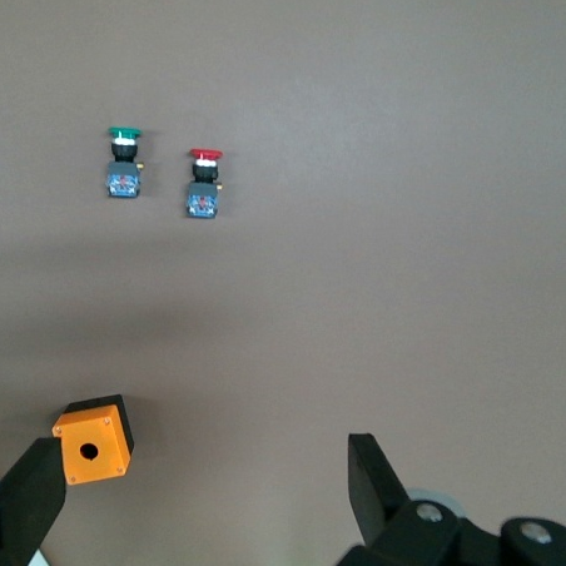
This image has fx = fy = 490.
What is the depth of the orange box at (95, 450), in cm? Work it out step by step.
Physical size: about 9.6 cm
Edge pixels: (85, 401), (101, 479)
Size in the image = sqrt((101 - 85)^2 + (479 - 401)^2) = 80 px
Distance = focal length * physical size / size in the image = 490 * 9.6 / 80 = 58.8 cm
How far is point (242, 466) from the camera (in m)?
0.657
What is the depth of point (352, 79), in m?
0.566
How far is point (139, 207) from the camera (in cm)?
58.9
